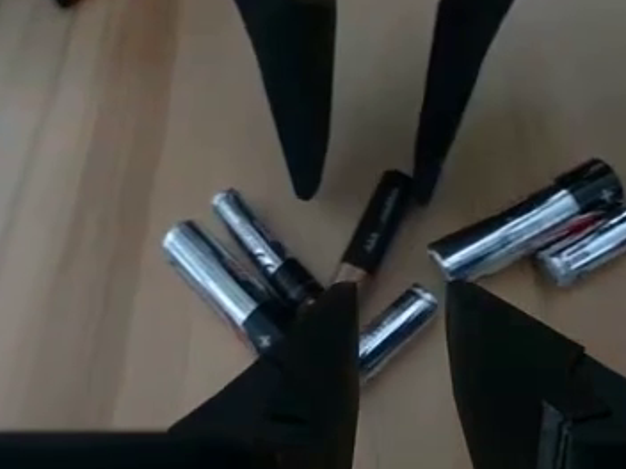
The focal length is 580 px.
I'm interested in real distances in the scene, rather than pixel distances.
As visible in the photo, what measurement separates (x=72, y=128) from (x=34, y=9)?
76mm

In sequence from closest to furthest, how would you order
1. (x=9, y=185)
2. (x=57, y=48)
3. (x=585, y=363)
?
(x=585, y=363), (x=9, y=185), (x=57, y=48)

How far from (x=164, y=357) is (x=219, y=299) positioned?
0.077 ft

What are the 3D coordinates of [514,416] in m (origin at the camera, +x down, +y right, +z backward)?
(0.023, 0.026, -0.072)

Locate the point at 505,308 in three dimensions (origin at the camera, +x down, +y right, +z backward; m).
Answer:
(0.012, 0.030, -0.090)

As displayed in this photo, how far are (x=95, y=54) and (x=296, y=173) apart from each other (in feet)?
0.383

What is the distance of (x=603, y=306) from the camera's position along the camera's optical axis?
0.134 meters

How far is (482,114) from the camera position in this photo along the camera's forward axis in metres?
0.167

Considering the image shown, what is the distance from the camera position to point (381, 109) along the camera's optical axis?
0.177m

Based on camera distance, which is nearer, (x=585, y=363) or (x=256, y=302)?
(x=585, y=363)

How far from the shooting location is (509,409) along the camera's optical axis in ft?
0.243

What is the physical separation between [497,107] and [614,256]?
0.057 m

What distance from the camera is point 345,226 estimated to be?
0.161 metres

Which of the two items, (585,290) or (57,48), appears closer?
(585,290)

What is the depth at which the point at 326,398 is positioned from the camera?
0.066 meters

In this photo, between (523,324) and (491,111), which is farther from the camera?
(491,111)

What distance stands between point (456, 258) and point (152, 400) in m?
0.085

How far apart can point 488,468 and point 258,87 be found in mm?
143

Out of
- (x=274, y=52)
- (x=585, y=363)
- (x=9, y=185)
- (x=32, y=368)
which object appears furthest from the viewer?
(x=9, y=185)

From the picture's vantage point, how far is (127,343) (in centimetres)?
16.1

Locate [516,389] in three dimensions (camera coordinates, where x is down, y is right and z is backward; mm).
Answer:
(19, 25, -71)

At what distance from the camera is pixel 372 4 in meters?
0.198

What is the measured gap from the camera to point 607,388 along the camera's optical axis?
64mm
